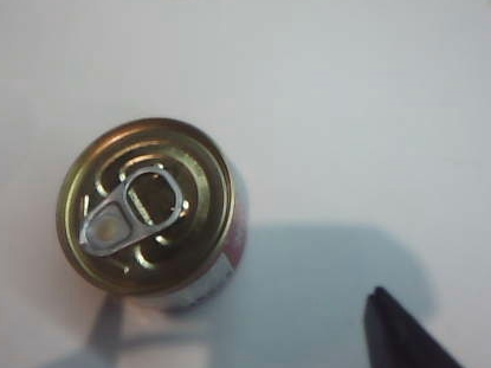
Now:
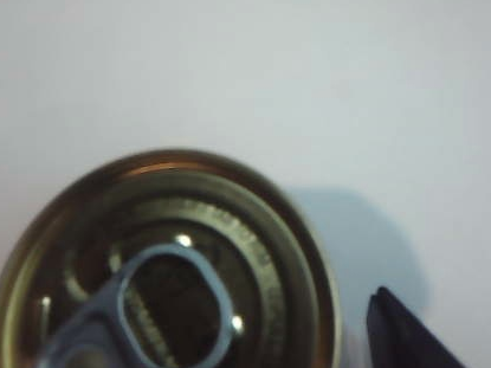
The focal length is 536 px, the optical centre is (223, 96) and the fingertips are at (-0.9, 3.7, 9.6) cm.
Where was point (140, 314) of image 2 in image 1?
[135, 201]
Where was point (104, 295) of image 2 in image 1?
[117, 192]
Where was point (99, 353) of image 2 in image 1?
[114, 220]
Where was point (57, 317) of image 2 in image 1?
[92, 205]
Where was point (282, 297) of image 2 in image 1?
[208, 190]
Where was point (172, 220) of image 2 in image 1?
[153, 156]
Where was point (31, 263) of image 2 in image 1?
[80, 176]
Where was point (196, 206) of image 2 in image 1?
[166, 148]
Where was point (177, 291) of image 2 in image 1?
[155, 191]
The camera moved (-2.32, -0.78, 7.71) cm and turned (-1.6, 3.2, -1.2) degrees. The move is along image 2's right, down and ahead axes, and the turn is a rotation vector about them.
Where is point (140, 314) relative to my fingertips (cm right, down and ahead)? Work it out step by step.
In image 1: (135, 201)
Lens distortion: small
Corrected for the turn = (135, 201) rotated by (1.6, -3.2, 1.2) degrees = (102, 184)
Disparity in y = 184 - 314 = -130 px
Pixels from centre = 184 - 96 = 88 px
Depth = (focal length × move down - pixels from centre × move ahead) / disparity = (536 × (-0.78) - 88 × 7.71) / (-130) = (-418.08 - 678.48) / (-130) = -1096.56 / (-130) = 8.4 cm
Right of the camera = (x - centre x) × depth / focal length = (140 - 223) × 8.4 / 536 = -1.3 cm
Down from the camera = (y - centre y) × depth / focal length = (314 - 96) × 8.4 / 536 = 3.4 cm
From the fingertips = (right, down, depth) - fingertips = (-1.3, 3.4, 8.4) - (-0.9, 3.7, 9.6) = (-0.4, -0.3, -1.2) cm
Between the fingers? yes
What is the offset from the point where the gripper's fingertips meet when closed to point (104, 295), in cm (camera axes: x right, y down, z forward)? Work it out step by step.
In image 1: (117, 192)
Lens distortion: small
Corrected for the turn = (117, 192) rotated by (1.6, -3.2, 1.2) degrees = (84, 175)
Disparity in y = 175 - 295 = -120 px
Pixels from centre = 175 - 96 = 79 px
Depth = (focal length × move down - pixels from centre × move ahead) / disparity = (536 × (-0.78) - 79 × 7.71) / (-120) = (-418.08 - 609.09) / (-120) = -1027.17 / (-120) = 8.6 cm
Right of the camera = (x - centre x) × depth / focal length = (104 - 223) × 8.6 / 536 = -1.9 cm
Down from the camera = (y - centre y) × depth / focal length = (295 - 96) × 8.6 / 536 = 3.2 cm
From the fingertips = (right, down, depth) - fingertips = (-1.9, 3.2, 8.6) - (-0.9, 3.7, 9.6) = (-1.0, -0.5, -1.0) cm
Between the fingers? yes
